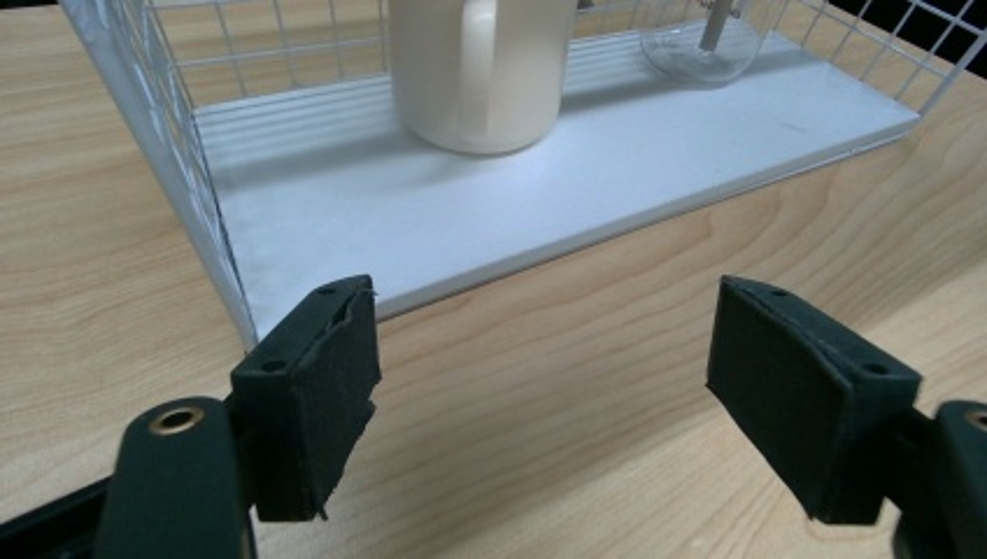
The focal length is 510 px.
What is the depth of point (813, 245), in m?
0.250
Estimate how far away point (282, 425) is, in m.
0.068
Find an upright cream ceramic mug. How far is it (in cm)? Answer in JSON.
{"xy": [480, 71], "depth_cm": 17.9}
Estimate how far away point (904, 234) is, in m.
0.263
